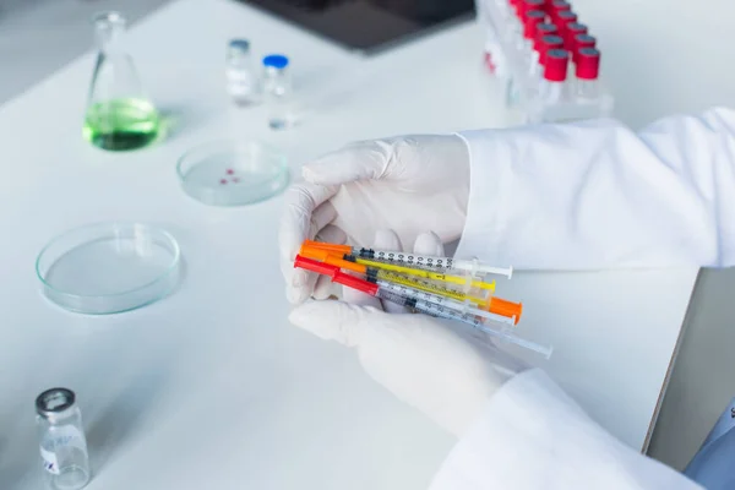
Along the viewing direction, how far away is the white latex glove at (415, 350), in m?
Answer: 0.661 m
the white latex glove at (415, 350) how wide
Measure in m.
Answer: 0.112 m
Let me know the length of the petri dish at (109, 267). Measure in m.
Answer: 0.093 m
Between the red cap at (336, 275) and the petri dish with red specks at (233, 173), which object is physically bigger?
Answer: the petri dish with red specks
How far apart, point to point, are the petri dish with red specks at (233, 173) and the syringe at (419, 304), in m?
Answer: 0.237 m
